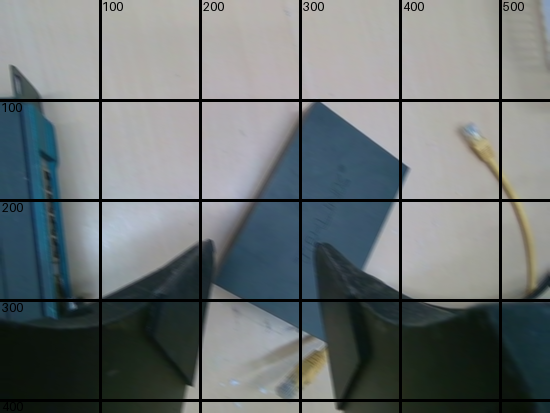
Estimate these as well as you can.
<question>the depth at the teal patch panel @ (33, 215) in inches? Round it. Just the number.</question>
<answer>7</answer>
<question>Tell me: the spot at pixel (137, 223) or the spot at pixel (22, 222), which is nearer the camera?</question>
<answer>spot at pixel (22, 222)</answer>
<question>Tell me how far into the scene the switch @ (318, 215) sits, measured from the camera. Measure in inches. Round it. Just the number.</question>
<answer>10</answer>
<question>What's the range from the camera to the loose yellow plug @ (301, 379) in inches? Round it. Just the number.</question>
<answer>9</answer>
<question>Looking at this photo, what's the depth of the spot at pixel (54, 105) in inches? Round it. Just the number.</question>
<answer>9</answer>
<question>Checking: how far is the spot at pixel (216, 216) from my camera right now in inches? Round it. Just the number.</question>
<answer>10</answer>
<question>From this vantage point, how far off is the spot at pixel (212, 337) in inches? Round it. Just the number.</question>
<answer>10</answer>
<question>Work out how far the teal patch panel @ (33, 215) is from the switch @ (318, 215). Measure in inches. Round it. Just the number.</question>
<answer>7</answer>
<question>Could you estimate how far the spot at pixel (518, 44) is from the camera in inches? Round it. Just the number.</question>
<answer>14</answer>
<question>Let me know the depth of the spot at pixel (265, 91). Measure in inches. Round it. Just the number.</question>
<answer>11</answer>
